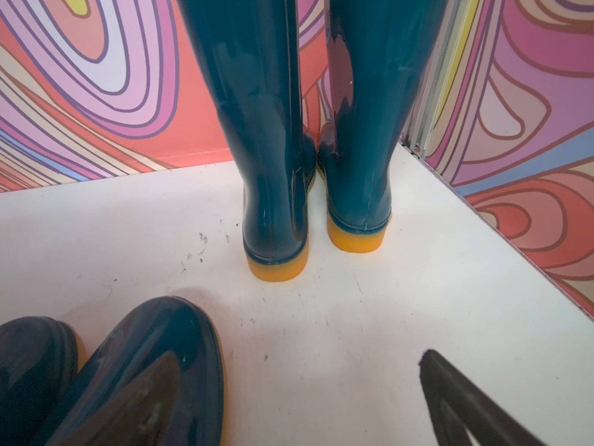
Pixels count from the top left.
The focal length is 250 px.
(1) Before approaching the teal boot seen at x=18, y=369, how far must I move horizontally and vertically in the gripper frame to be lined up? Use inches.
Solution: left: 6.5 in; down: 1.9 in
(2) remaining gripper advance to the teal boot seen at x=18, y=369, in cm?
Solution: 3.0 cm
